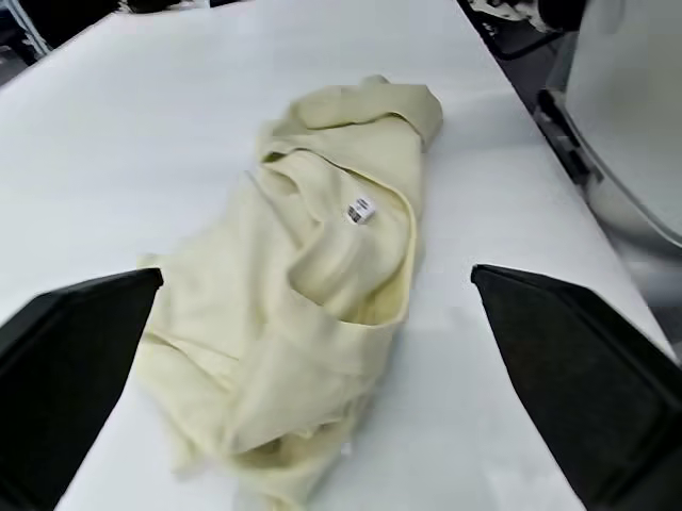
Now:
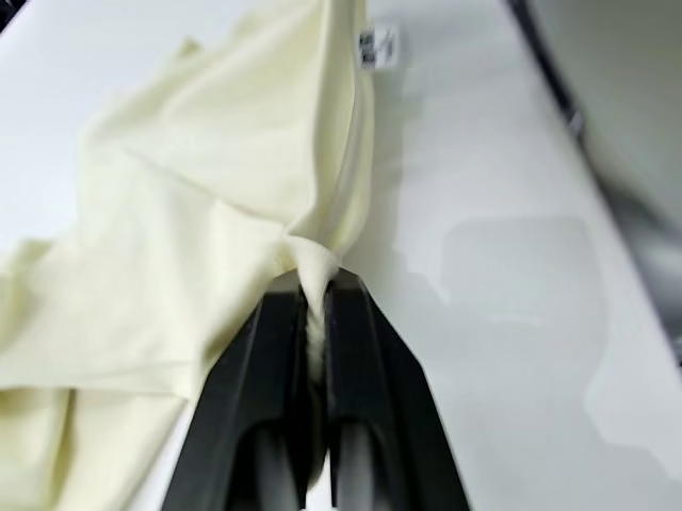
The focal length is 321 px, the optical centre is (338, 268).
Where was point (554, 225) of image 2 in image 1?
[576, 250]
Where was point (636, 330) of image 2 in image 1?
[634, 309]
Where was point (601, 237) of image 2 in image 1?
[605, 259]
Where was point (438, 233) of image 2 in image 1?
[503, 247]
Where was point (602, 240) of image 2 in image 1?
[606, 260]
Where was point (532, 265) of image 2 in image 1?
[567, 271]
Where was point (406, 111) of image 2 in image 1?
[468, 173]
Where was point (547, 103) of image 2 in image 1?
[560, 183]
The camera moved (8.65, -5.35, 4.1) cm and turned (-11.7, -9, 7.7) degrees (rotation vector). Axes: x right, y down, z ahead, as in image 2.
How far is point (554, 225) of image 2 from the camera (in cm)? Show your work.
In image 1: (576, 250)
Lens distortion: small
Corrected for the turn = (576, 250) rotated by (11.7, 9, -7.7) degrees = (670, 132)
Parallax in x = 670 − 554 = 116 px
Pixels from centre = 670 − 338 = 332 px
Depth = (focal length × move right − pixels from centre × move ahead) ÷ parallax = (321 × 8.65 − 332 × 4.1) ÷ 116 = (2776.65 − 1361.2) ÷ 116 = 1415.45 ÷ 116 = 12.2 cm
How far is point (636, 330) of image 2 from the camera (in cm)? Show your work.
In image 1: (634, 309)
Lens distortion: small
Corrected for the turn = (634, 309) rotated by (11.7, 9, -7.7) degrees = (746, 193)
Parallax in y = 193 − 330 = -137 px
Pixels from centre = 193 − 268 = -75 px
Depth = (focal length × move down − pixels from centre × move ahead) ÷ parallax = (321 × (-5.35) − (-75) × 4.1) ÷ (-137) = (-1717.35 − (-307.5)) ÷ (-137) = -1409.85 ÷ (-137) = 10.3 cm
